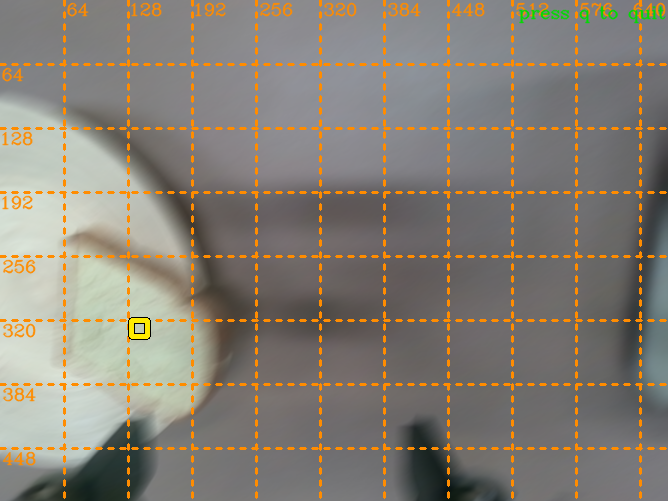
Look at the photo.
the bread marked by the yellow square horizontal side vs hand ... Left.
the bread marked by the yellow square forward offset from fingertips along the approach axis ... 0.166 meters.
